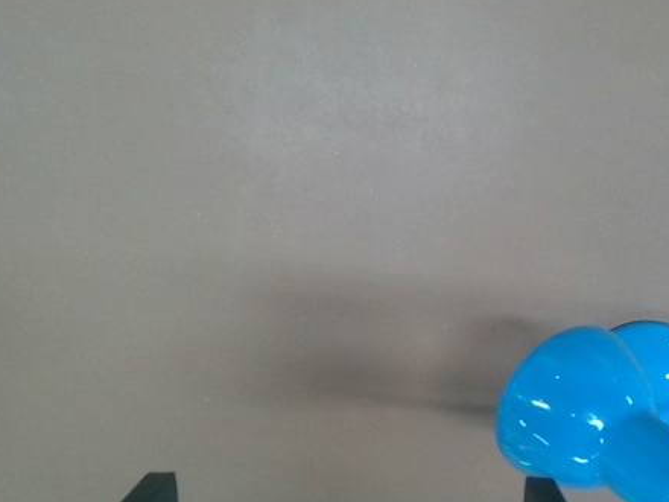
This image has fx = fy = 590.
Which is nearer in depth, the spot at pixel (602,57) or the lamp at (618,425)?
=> Pretty sure it's the lamp at (618,425).
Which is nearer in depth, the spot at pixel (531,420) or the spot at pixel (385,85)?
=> Pretty sure it's the spot at pixel (531,420).
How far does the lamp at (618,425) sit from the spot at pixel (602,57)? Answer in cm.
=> My estimate is 36.5 centimetres.
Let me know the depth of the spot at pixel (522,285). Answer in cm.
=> I'd say 57.4 centimetres.
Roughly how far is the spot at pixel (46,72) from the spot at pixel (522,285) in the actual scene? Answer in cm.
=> Straight line: 50.2 centimetres.
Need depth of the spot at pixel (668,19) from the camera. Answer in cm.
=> Its depth is about 53.1 centimetres.
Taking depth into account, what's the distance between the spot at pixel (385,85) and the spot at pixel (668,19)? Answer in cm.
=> Straight line: 27.4 centimetres.
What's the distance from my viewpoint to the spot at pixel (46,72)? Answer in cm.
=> Roughly 59.3 centimetres from the viewpoint.
